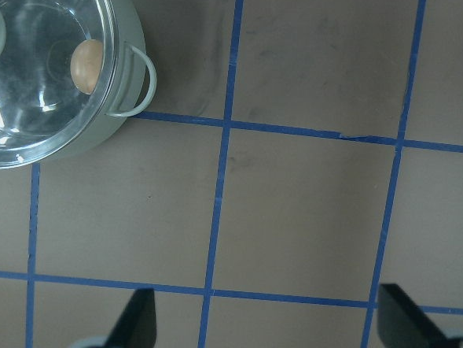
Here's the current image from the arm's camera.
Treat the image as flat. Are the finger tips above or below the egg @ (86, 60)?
below
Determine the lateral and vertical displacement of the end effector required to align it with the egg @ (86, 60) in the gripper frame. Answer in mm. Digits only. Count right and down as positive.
[-174, -143]
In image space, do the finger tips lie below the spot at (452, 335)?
no
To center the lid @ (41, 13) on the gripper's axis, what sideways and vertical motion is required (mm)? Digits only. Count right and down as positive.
[-237, -201]
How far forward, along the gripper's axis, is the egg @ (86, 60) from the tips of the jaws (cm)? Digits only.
24.7
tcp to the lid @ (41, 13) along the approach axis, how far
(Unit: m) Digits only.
0.276
